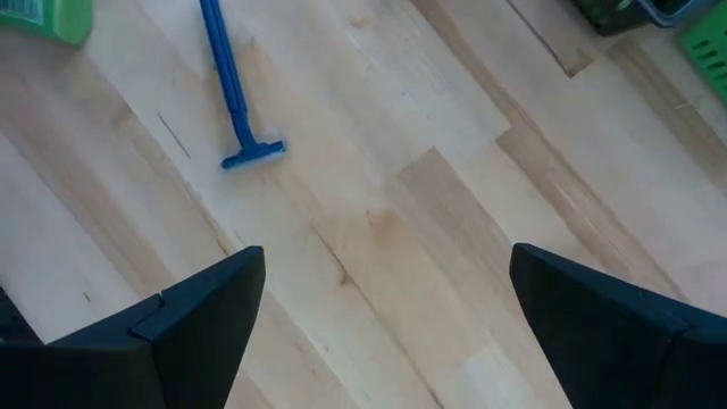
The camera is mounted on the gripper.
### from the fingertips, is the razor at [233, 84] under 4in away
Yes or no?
no

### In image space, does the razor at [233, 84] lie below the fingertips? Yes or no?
no

